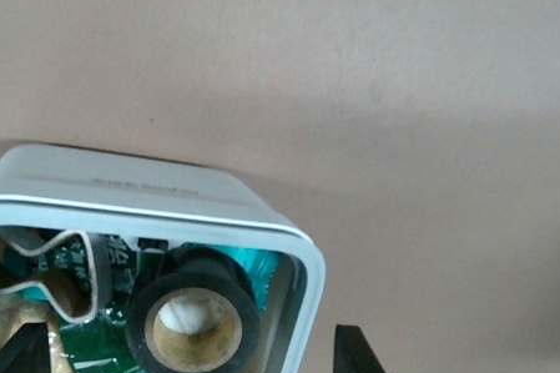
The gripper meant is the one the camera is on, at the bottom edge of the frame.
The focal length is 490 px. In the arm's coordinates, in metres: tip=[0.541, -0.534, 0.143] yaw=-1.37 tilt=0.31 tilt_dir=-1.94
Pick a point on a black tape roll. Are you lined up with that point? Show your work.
Black tape roll: at (197, 280)
Where the gripper would land: (175, 309)
Error right in the picture ≈ 0.008 m
Error up in the picture ≈ 0.017 m
Picture right, in the arm's axes = (cos(yaw), sin(yaw)) = (cos(-1.37), sin(-1.37)) = (0.199, -0.980)
Picture up, in the arm's axes = (-sin(yaw), cos(yaw)) = (0.980, 0.199)
Move = error right × picture right + error up × picture up = 0.008 × (0.199, -0.980) + 0.017 × (0.980, 0.199) = (0.018, -0.004) m
New position = tip + move = (0.541, -0.534) + (0.018, -0.004) = (0.559, -0.538) m
Distance to move = √(0.018² + (-0.004)²) = 0.018 m
Lined up (within 0.02 m)? 0.018 < 0.02, so yes
